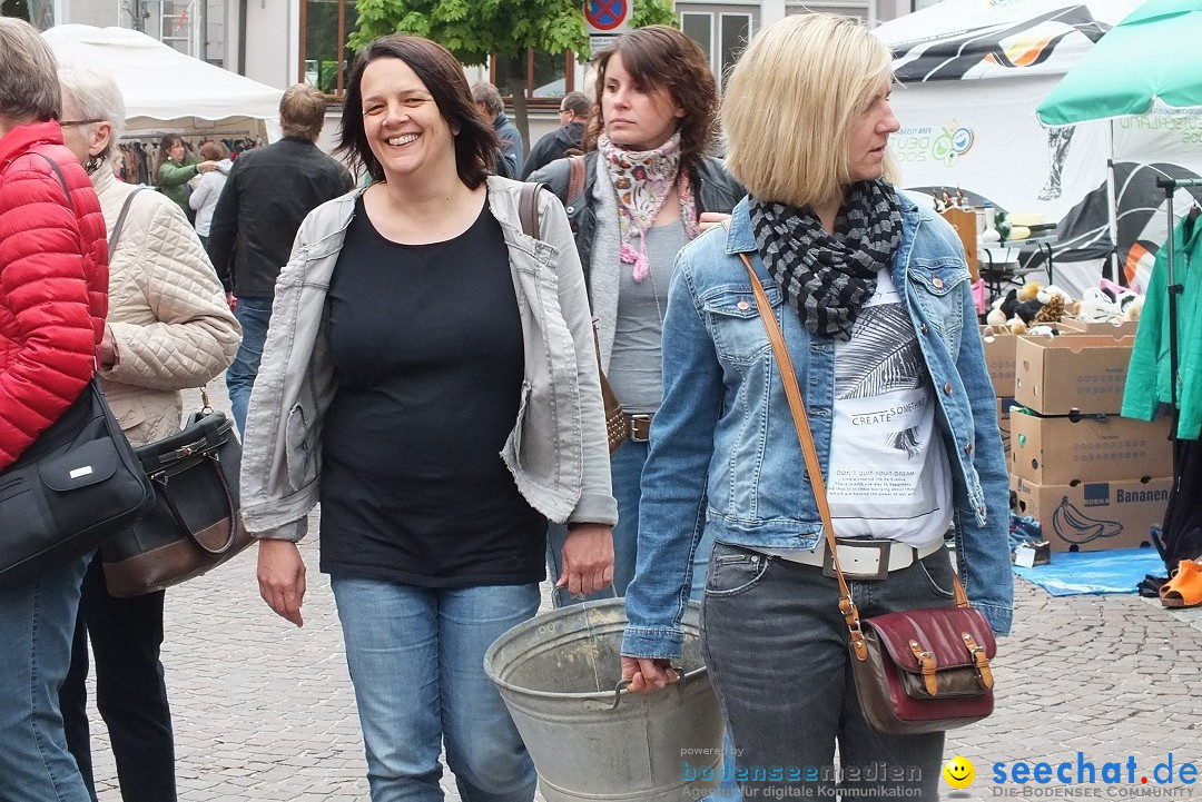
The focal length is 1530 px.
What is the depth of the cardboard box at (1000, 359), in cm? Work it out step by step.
Edges: (1000, 331), (997, 398)
True size ≈ 36.6 cm
Size in pixels = √((1000 - 997)² + (398 - 331)²) = 67 px
Distance from the camera = focal length × true size / size in pixels = 1530 × 36.6 / 67 = 835.8 cm
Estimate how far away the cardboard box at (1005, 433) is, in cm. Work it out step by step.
Edges: (1010, 397), (1007, 462)
True size ≈ 35.8 cm
Size in pixels = √((1010 - 1007)² + (462 - 397)²) = 65 px
Distance from the camera = focal length × true size / size in pixels = 1530 × 35.8 / 65 = 842.7 cm
